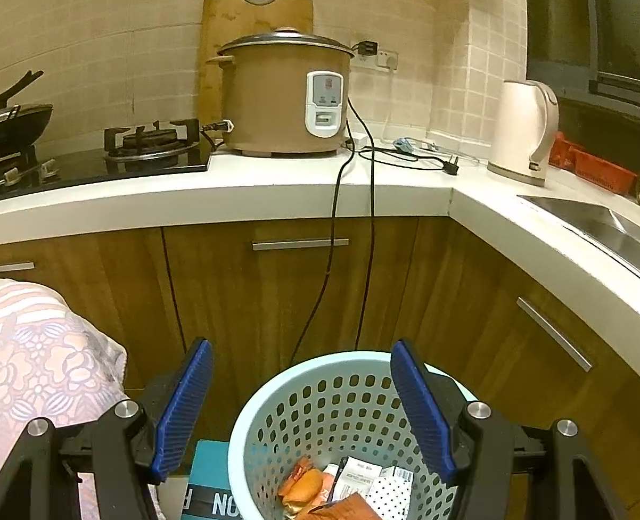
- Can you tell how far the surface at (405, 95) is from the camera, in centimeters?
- 97.0 centimeters
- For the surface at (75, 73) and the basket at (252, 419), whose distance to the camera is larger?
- the surface at (75, 73)
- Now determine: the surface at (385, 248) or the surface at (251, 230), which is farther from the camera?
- the surface at (385, 248)
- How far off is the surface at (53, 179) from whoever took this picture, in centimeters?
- 41.7 centimeters
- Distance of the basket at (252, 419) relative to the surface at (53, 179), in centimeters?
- 51.2 centimeters
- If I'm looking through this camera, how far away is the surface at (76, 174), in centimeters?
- 44.1 centimeters
